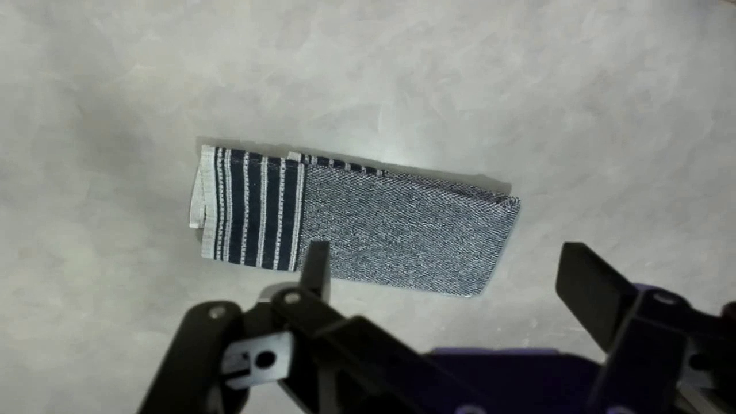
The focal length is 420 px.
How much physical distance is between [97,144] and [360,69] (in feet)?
0.93

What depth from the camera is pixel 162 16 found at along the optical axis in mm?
393

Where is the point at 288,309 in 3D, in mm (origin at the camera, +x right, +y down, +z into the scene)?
(-21, 26, 109)

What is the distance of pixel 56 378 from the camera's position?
589 millimetres

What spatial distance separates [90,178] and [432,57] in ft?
1.27

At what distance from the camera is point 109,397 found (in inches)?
24.41

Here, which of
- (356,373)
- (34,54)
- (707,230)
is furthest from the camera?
(707,230)

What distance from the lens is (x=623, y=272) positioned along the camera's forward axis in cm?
64.8

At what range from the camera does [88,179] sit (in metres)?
0.46

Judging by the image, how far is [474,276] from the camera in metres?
0.56

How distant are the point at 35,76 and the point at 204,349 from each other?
445mm

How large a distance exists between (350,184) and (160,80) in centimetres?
21.8

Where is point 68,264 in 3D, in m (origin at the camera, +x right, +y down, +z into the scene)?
(-0.356, 0.066, 0.502)

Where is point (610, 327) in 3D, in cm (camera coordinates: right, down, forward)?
(7.4, 3.6, 12.9)

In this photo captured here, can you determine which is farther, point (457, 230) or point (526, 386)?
point (457, 230)

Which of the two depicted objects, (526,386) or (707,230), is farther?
(707,230)

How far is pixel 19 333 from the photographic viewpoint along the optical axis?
1.779 feet

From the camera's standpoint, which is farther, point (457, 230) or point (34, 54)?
point (457, 230)

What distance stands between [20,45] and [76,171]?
0.417 ft

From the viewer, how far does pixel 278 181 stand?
18.20 inches

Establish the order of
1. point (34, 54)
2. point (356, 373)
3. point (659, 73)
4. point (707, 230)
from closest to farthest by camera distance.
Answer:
point (356, 373), point (34, 54), point (659, 73), point (707, 230)

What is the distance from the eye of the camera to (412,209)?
497 millimetres

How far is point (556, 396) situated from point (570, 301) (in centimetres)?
7.4
